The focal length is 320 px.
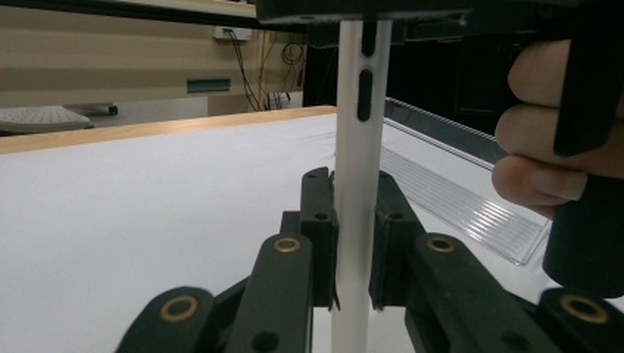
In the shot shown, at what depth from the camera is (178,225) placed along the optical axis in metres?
0.262

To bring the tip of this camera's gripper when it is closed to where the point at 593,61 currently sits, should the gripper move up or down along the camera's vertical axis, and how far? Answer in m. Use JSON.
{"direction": "up", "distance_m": 0.034}

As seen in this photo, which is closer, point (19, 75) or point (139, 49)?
point (19, 75)

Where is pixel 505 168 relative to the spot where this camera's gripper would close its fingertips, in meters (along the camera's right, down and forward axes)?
(0.064, -0.011, 0.009)

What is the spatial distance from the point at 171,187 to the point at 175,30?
4.082ft

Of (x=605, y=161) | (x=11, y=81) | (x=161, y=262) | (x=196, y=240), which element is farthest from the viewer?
(x=11, y=81)

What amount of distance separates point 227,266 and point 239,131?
10.25 inches

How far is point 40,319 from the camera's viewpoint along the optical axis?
0.581ft

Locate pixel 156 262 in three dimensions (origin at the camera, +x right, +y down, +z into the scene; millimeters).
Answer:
(-111, 61, 225)

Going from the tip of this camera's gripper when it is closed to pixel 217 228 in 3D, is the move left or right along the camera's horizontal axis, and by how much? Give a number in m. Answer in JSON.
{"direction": "left", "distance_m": 0.090}

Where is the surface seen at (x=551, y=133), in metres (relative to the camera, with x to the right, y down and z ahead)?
(0.081, -0.015, 0.108)

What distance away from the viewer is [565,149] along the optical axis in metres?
0.080

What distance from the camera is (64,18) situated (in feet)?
3.530

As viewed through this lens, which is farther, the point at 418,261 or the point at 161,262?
the point at 161,262

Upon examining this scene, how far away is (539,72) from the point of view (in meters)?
0.108

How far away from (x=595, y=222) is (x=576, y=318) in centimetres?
8.7

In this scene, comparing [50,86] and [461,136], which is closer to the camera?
[461,136]

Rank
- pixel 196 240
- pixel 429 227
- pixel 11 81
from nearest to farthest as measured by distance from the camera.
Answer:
pixel 196 240 → pixel 429 227 → pixel 11 81

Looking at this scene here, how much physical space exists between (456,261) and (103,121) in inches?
86.55

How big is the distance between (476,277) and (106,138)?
0.472 metres

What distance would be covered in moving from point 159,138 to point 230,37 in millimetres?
1202

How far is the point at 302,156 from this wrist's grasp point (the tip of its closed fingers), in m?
0.303

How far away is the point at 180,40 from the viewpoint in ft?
4.372

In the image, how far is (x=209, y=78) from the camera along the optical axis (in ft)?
4.902

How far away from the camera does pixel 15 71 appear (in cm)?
106.7

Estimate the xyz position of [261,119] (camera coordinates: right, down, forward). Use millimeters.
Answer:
(-92, -100, 567)

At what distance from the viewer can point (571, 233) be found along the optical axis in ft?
0.402
